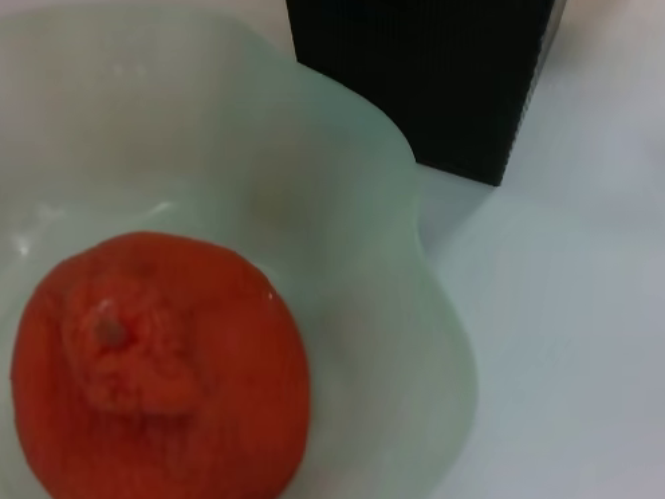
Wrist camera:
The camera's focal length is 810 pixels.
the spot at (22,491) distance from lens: 238 millimetres
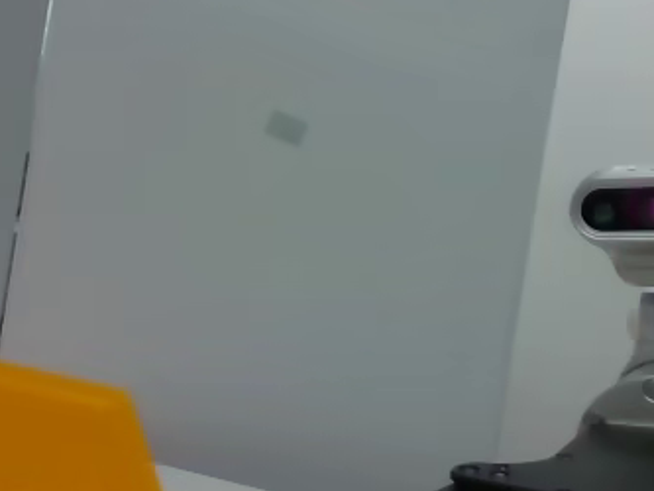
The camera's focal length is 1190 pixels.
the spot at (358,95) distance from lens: 927 millimetres
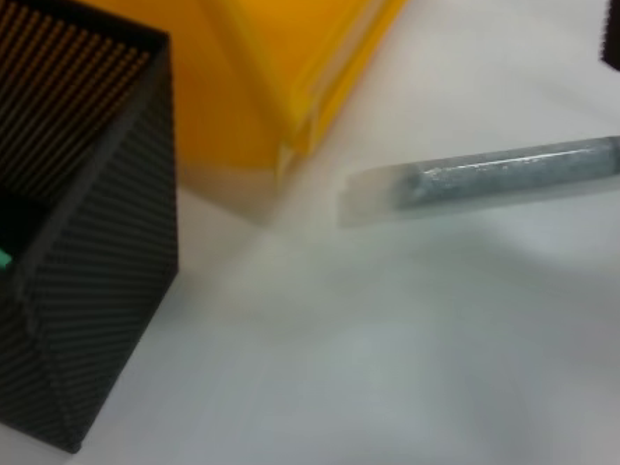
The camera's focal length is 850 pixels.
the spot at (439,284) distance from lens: 292 millimetres
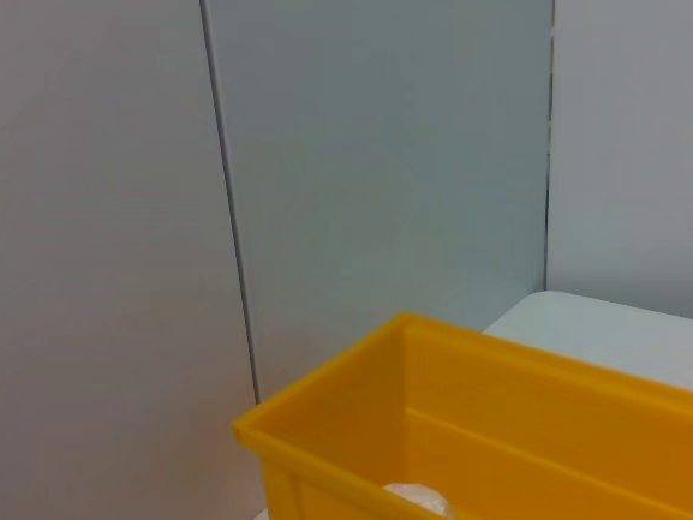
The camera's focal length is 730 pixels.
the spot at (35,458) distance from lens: 333 millimetres
